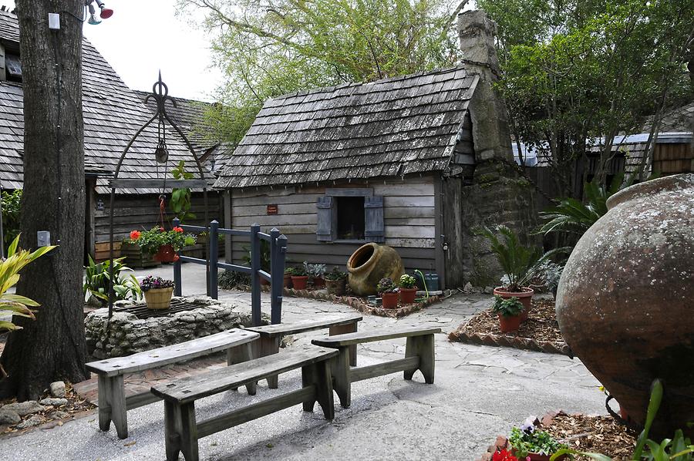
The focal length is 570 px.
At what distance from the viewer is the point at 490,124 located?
1057 centimetres

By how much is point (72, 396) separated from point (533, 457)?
3869mm

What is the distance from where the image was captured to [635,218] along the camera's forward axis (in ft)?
10.2

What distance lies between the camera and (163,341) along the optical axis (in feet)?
19.8

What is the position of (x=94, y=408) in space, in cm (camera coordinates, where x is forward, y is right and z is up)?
(473, -211, -148)

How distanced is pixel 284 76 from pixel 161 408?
15272 mm

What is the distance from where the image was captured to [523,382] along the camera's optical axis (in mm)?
5215

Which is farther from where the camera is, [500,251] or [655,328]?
[500,251]

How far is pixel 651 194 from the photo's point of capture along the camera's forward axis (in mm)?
3254

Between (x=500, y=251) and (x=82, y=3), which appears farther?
(x=500, y=251)

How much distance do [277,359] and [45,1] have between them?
3738mm

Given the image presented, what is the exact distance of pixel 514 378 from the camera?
17.6 feet

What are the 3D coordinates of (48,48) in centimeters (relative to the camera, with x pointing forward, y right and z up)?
(503, -265, 161)

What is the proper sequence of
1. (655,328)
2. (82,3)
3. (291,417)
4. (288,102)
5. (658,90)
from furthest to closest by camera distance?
1. (288,102)
2. (658,90)
3. (82,3)
4. (291,417)
5. (655,328)

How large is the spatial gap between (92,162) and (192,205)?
3437 millimetres

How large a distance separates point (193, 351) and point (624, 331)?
10.2 feet

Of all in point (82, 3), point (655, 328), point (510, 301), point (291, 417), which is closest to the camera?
point (655, 328)

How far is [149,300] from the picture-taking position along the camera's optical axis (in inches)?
255

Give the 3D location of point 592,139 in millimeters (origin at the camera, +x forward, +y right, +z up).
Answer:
(11070, 4798, 1785)

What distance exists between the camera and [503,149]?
420 inches

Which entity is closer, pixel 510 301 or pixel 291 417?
pixel 291 417

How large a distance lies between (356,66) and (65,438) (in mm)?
16586

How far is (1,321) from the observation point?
4473 mm
